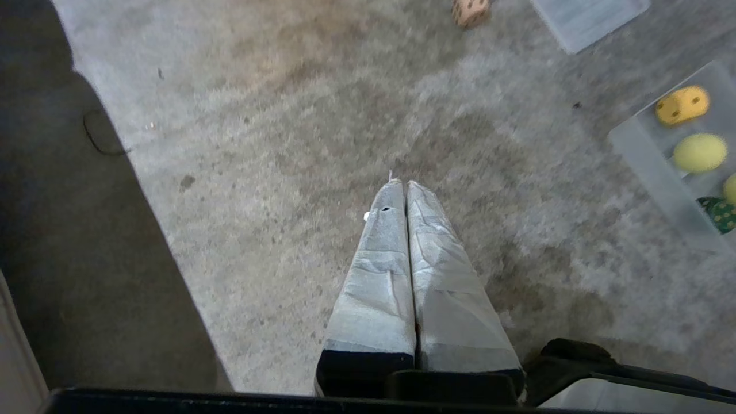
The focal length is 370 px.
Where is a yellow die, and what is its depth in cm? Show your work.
Location: (683, 105)
Endpoints: (676, 90), (687, 119)
Apparent span = √((687 - 676)² + (119 - 90)²) = 31 px
Physical span ≈ 5.2 cm
Depth = focal length · physical span / apparent span = 370 · 5.2 / 31 = 62.1 cm
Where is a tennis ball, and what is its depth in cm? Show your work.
Location: (701, 150)
Endpoints: (700, 133), (700, 172)
Apparent span = 172 - 133 = 39 px
Physical span ≈ 6.3 cm
Depth = focal length · physical span / apparent span = 370 · 6.3 / 39 = 59.8 cm
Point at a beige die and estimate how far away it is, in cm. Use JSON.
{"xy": [471, 18], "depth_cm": 63.2}
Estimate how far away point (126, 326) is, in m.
0.582
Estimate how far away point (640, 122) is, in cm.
64.6
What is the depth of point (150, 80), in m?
0.627
